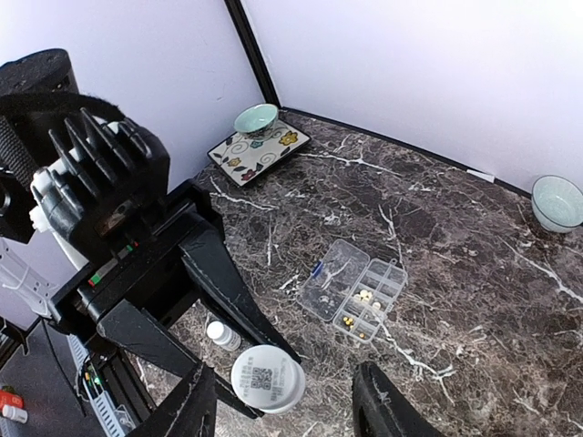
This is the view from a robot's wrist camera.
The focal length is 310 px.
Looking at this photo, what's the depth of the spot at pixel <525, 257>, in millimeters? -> Along the camera's viewing axis, the spot at pixel <525, 257> is 403 millimeters out.
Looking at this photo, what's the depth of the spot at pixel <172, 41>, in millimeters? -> Along the camera's viewing axis, the spot at pixel <172, 41> is 639 millimeters out.
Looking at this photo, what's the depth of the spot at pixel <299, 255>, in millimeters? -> Along the camera's viewing axis, the spot at pixel <299, 255> is 548 millimeters out.
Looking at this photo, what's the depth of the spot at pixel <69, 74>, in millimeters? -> Along the camera's viewing axis, the spot at pixel <69, 74> is 120 millimeters out.
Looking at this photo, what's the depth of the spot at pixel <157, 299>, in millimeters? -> Along the camera's viewing axis, the spot at pixel <157, 299> is 149 millimeters out.
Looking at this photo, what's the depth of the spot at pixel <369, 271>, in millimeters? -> Along the camera's viewing axis, the spot at pixel <369, 271> is 475 millimeters out.
